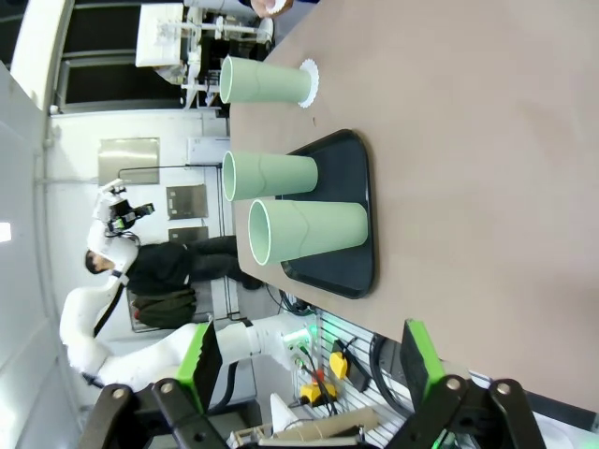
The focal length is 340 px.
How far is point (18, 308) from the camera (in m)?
2.34
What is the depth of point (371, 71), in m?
0.44
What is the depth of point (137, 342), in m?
3.83
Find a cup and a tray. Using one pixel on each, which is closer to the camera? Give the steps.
Cup: at (287, 229), depth ≈ 41.5 cm
Tray: at (343, 271), depth ≈ 55.6 cm
Depths: 41.5 < 55.6
Closer to the camera: cup
